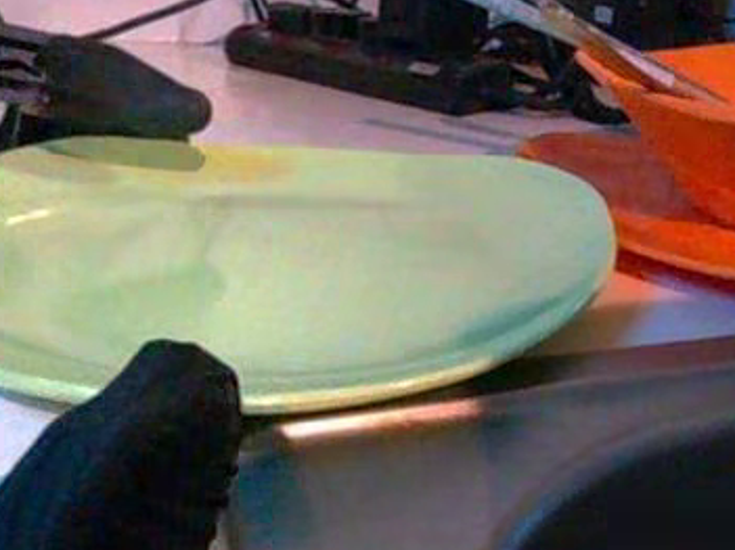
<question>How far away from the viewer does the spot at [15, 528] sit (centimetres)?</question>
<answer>6.9 centimeters</answer>
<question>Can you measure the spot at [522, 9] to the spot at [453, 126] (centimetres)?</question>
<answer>15.6 centimeters</answer>
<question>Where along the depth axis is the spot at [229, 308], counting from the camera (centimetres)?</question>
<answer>24.7 centimeters</answer>
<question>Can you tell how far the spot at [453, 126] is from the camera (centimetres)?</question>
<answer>52.8 centimeters</answer>
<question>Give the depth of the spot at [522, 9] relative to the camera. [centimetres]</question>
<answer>37.5 centimeters</answer>
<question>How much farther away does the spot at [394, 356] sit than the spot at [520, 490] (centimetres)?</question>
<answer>3.5 centimeters</answer>
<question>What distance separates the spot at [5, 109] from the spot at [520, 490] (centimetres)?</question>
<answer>25.7 centimeters</answer>
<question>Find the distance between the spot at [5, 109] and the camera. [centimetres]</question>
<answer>34.1 centimeters</answer>
